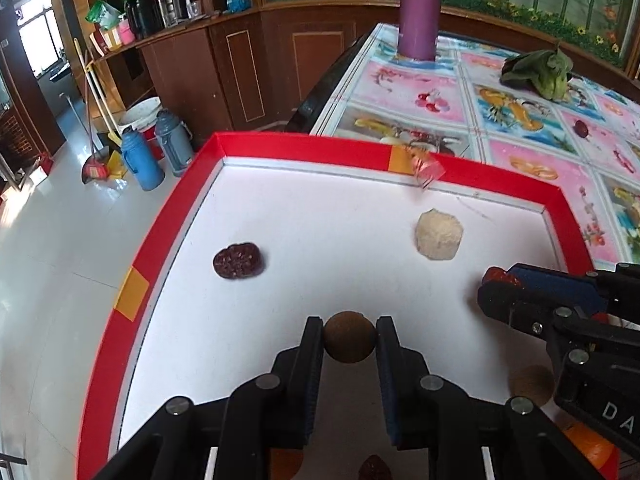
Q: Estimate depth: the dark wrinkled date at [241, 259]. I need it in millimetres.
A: 144
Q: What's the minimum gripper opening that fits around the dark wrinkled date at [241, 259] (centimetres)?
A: 1.7
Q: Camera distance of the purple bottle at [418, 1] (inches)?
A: 12.0
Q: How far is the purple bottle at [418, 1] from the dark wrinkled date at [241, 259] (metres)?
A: 0.425
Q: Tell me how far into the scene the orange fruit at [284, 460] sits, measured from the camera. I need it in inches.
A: 3.6
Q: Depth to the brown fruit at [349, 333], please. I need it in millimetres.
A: 108
